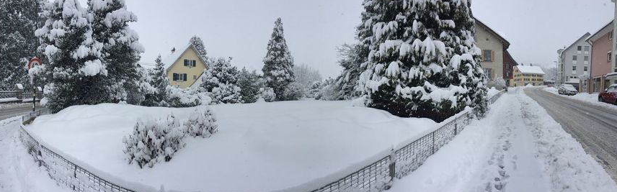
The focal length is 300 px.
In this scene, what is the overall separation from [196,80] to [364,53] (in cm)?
2986

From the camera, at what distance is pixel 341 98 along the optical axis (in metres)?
19.0

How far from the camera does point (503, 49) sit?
4139 centimetres

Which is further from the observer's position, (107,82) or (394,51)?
(107,82)

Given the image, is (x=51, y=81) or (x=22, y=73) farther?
(x=22, y=73)

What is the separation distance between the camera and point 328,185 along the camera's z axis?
3.56 metres

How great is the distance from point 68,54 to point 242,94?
12.0m

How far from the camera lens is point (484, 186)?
5055 millimetres

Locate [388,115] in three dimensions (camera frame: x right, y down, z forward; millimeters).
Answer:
(2556, 620, 9439)

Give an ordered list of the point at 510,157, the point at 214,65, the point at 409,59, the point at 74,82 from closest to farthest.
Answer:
the point at 510,157 < the point at 409,59 < the point at 74,82 < the point at 214,65

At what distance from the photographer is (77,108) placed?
37.3 ft

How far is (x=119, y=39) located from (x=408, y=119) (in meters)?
13.9

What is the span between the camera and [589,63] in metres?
43.9

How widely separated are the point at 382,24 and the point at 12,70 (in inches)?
1617

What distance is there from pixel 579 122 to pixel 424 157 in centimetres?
1066

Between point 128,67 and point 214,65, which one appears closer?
point 128,67

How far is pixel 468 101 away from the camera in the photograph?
11564 mm

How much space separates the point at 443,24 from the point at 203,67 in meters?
39.2

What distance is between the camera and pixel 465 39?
471 inches

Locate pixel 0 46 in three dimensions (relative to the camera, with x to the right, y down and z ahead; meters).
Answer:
(-31.86, -5.15, 30.60)

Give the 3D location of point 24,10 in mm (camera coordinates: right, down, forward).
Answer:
(-31711, -9583, 32970)

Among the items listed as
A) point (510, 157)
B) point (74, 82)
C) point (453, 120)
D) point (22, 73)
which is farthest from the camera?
point (22, 73)

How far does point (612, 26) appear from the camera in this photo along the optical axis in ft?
114
